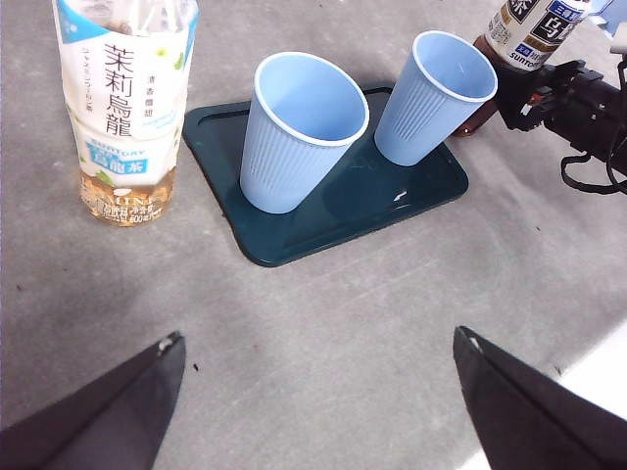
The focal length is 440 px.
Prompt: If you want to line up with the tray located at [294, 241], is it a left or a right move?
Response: left

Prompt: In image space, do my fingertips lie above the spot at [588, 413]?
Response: yes

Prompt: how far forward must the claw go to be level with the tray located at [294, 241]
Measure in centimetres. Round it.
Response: 24 centimetres

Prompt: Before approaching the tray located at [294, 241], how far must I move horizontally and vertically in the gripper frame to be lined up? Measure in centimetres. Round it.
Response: left: 2 centimetres, down: 6 centimetres

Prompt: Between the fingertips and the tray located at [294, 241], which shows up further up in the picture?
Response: the tray located at [294, 241]

